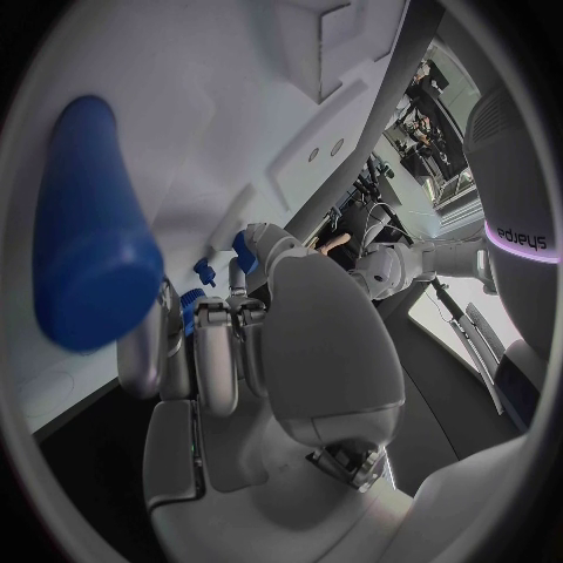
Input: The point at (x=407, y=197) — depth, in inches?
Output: Depth: 83.9 in.
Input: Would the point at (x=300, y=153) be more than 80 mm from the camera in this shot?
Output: Yes.
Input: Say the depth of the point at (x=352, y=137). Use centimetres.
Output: Close to 15.8 cm.
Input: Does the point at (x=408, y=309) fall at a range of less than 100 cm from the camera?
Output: No.
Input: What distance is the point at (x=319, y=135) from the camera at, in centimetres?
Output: About 10.4 cm from the camera.
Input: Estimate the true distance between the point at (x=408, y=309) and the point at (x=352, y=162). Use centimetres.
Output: Just about 269.1 cm.
